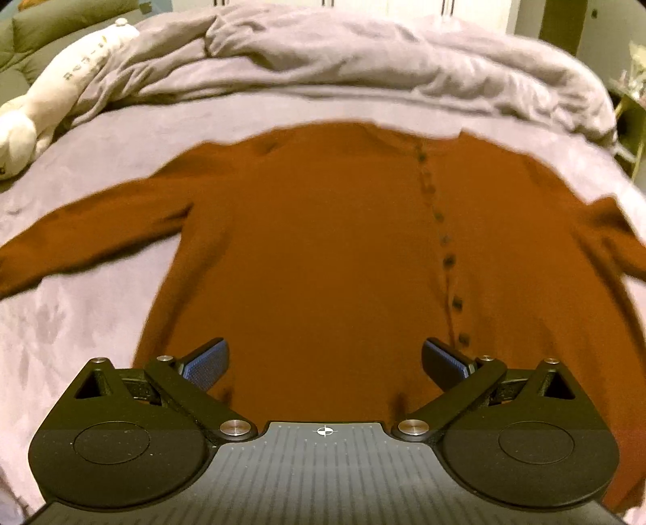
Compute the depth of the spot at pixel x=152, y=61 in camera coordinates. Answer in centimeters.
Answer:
50.3 cm.
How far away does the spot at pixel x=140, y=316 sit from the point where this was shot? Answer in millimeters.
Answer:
219 mm.
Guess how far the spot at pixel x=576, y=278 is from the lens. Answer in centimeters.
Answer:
23.0 cm.
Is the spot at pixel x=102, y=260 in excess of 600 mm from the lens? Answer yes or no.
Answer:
No.
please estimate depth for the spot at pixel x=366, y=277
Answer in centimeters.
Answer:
23.2 cm.
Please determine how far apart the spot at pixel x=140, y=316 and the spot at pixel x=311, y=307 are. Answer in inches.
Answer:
5.7 in.
